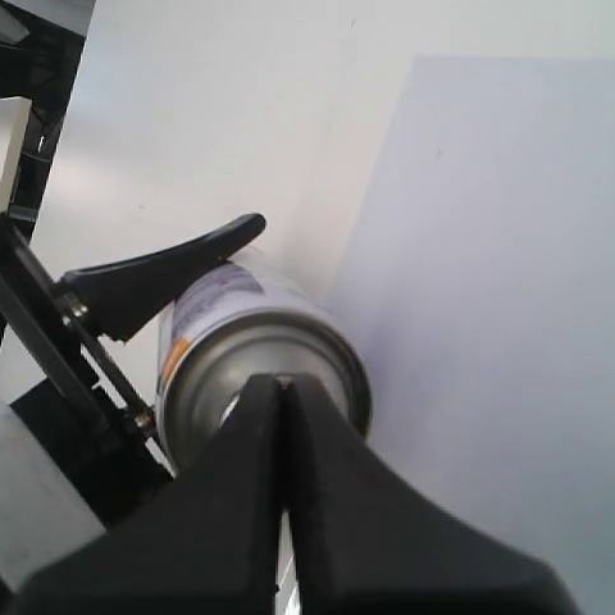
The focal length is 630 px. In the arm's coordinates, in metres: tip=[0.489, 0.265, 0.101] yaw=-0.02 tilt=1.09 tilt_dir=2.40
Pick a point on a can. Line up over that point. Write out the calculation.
Can: at (242, 323)
Going straight down, the gripper lands at: (607, 463)
Gap right in the picture ≈ -0.015 m
Gap up in the picture ≈ 0.029 m
Picture right, in the arm's axes = (cos(yaw), sin(yaw)) = (cos(-0.02), sin(-0.02)) = (1.000, -0.020)
Picture up, in the arm's axes = (-sin(yaw), cos(yaw)) = (0.020, 1.000)
Move = gap right · picture right + gap up · picture up = -0.015 · (1.000, -0.020) + 0.029 · (0.020, 1.000) = (-0.014, 0.029) m
New position = tip + move = (0.489, 0.265) + (-0.014, 0.029) = (0.475, 0.294) m
Length of the move = √((-0.014)² + 0.029²) = 0.032 m
Lined up to begin with (within 0.02 m)? 0.032 ≥ 0.02, so no
